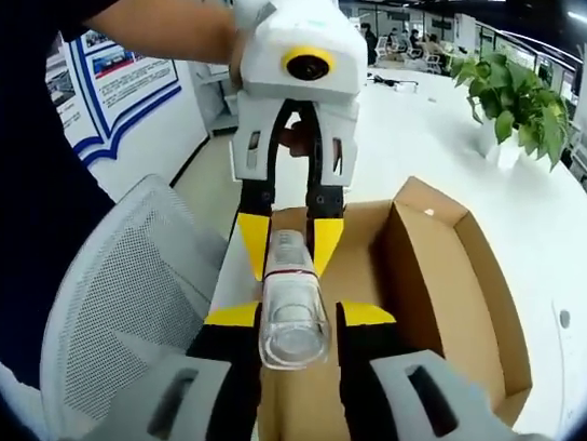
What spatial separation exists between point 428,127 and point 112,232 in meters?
0.804

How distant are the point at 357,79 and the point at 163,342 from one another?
1.154 feet

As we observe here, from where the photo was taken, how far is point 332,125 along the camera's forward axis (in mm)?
144

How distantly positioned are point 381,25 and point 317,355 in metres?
6.932

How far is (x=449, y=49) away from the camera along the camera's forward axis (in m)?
3.416

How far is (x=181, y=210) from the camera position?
12.07 inches

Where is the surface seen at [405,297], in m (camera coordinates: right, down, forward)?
(0.127, 0.091, 0.229)

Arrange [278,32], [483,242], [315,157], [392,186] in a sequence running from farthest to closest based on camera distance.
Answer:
[392,186] → [483,242] → [315,157] → [278,32]

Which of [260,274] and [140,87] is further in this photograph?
[140,87]

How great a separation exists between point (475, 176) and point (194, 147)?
91.68 inches

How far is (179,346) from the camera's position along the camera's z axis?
10.21 inches

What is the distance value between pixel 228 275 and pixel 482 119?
72.4 cm

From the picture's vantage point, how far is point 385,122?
610 millimetres

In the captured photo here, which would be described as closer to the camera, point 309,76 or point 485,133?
point 309,76

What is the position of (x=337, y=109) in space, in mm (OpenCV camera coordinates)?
(30, -75, 141)

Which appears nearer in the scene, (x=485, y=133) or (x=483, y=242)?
(x=483, y=242)

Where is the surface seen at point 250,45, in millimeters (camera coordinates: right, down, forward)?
(-23, -89, 90)

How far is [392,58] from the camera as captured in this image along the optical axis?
441.6cm

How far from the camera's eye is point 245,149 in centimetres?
14.1

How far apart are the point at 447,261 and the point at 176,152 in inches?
83.54

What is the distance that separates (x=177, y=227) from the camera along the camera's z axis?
0.300 metres

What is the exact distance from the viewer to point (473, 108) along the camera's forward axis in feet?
1.539

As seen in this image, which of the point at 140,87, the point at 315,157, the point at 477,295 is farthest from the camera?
the point at 140,87
